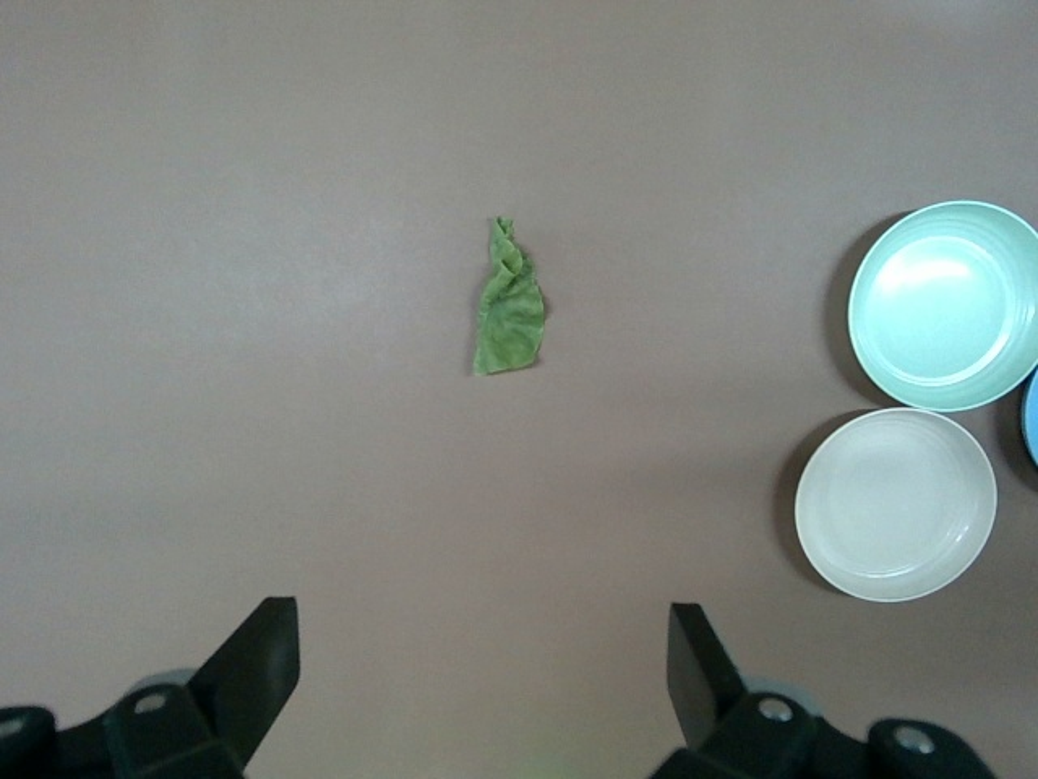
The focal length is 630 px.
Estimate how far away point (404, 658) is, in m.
0.667
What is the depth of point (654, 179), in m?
0.602
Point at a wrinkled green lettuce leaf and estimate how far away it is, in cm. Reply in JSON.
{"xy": [510, 333], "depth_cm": 61.4}
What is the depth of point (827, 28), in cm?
58.2
